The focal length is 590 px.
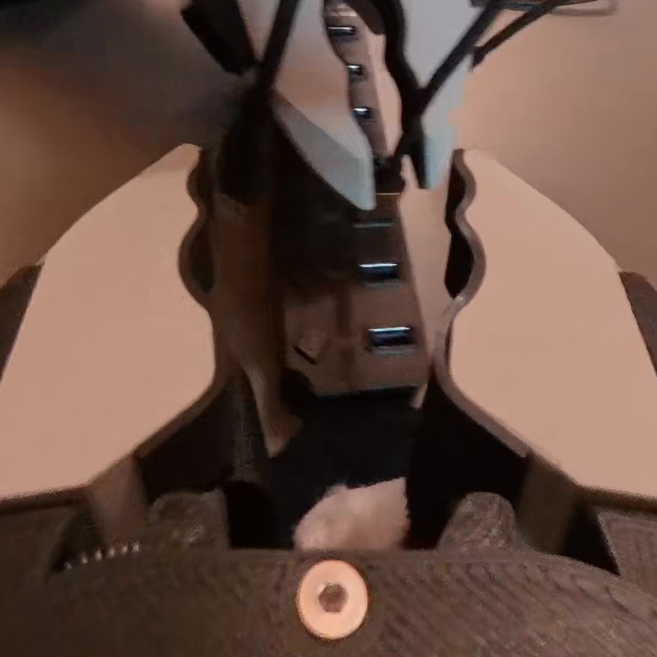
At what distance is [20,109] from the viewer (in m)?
0.226

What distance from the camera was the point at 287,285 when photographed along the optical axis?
0.196 meters

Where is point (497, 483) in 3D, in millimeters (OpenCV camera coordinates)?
(20, 17, 75)

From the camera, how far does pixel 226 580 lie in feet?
0.189

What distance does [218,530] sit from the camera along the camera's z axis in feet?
0.211

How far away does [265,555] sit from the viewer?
6.0cm

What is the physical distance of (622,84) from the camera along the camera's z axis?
0.267 meters

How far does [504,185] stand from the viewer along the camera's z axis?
0.109m

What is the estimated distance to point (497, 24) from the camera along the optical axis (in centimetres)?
27.0

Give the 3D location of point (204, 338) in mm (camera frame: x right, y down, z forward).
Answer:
(-16, 0, 82)

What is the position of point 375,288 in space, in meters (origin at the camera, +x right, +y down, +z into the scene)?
(0.016, -0.016, 0.199)

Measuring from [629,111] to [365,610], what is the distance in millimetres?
278

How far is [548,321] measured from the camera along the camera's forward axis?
0.084 m
